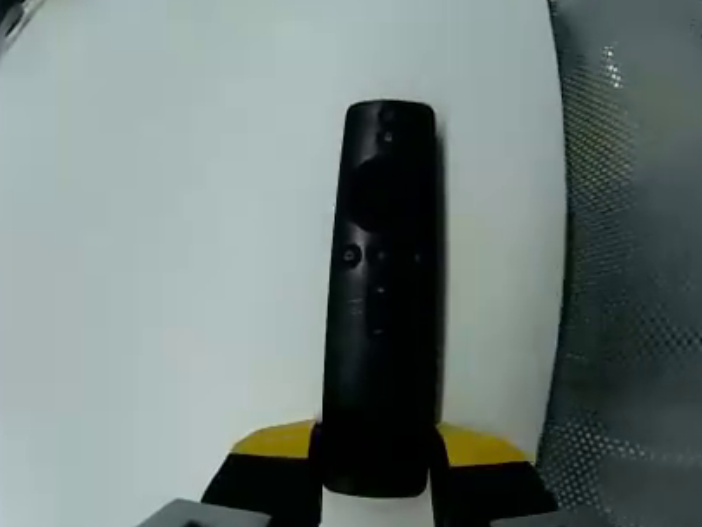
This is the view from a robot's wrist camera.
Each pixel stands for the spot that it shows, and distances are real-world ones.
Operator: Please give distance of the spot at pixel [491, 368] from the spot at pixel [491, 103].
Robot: 4.5 in.
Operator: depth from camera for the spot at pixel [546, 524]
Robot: 1.9 in.
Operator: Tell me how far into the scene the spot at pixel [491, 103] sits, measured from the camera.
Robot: 5.7 in.
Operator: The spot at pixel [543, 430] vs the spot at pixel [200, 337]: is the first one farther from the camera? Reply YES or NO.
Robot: NO.
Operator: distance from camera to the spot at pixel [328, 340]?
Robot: 4.6 in.
